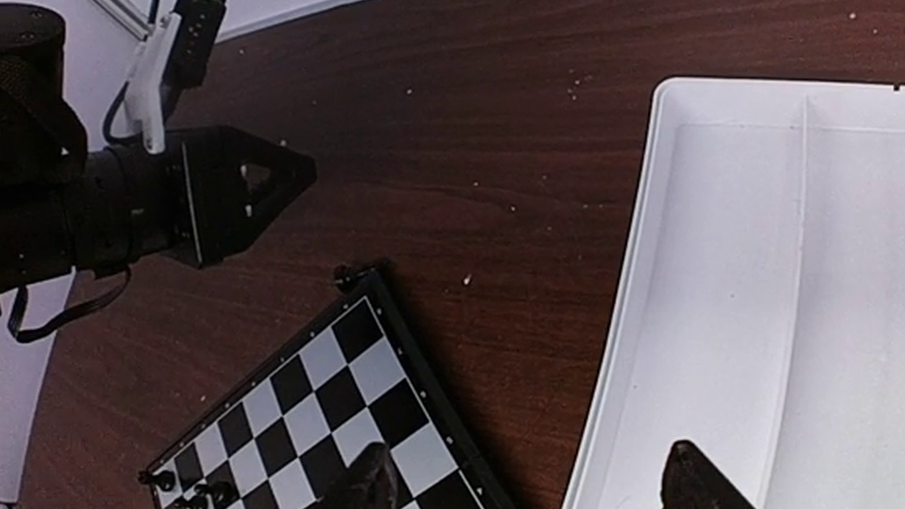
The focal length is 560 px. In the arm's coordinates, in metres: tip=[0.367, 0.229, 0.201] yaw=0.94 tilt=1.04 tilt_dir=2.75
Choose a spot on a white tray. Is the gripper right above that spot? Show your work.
White tray: pixel (802, 322)
Spot straight below the gripper: (676, 479)
Offset right in the image ≈ 0.071 m
Offset up in the image ≈ 0.068 m
Image right, in the arm's axes = (cos(yaw), sin(yaw)) = (cos(0.94), sin(0.94)) = (0.590, 0.808)
Image up, in the arm's axes = (-sin(yaw), cos(yaw)) = (-0.808, 0.590)
Move = offset right * image right + offset up * image up = 0.071 * (0.590, 0.808) + 0.068 * (-0.808, 0.590) = (-0.013, 0.097) m
Target = tip + move = (0.367, 0.229) + (-0.013, 0.097) = (0.354, 0.326) m
Length of the move = sqrt((-0.013)^2 + 0.097^2) = 0.098 m
Lined up (within 0.02 m)? 0.098 >= 0.02, so no
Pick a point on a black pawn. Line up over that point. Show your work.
Black pawn: pixel (163, 481)
Spot straight below the gripper: (676, 479)
Offset right in the image ≈ -0.366 m
Offset up in the image ≈ -0.023 m
Image right, in the arm's axes = (cos(yaw), sin(yaw)) = (cos(0.94), sin(0.94)) = (0.590, 0.808)
Image up, in the arm's axes = (-sin(yaw), cos(yaw)) = (-0.808, 0.590)
Move = offset right * image right + offset up * image up = -0.366 * (0.590, 0.808) + (-0.023) * (-0.808, 0.590) = (-0.197, -0.309) m
Target = tip + move = (0.367, 0.229) + (-0.197, -0.309) = (0.170, -0.080) m
Length of the move = sqrt((-0.197)^2 + (-0.309)^2) = 0.366 m
Already lined up (within 0.02 m)? 0.366 >= 0.02, so no
